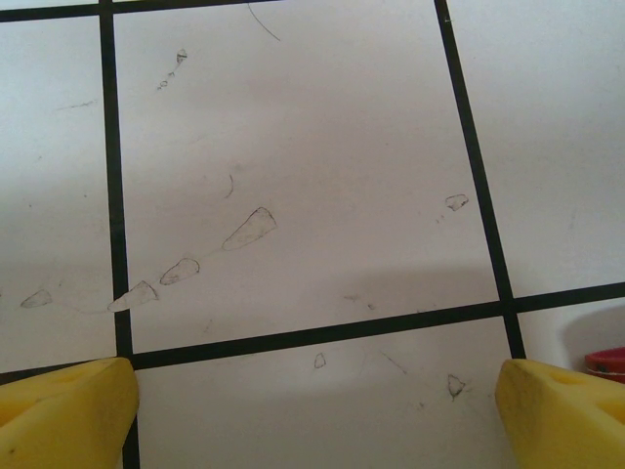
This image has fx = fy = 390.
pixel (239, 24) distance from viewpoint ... 11 centimeters.
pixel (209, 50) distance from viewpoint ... 11 centimeters.
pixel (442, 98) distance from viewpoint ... 11 centimeters.
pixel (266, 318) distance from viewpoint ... 10 centimeters.
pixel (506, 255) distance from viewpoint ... 10 centimeters.
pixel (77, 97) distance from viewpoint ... 11 centimeters.
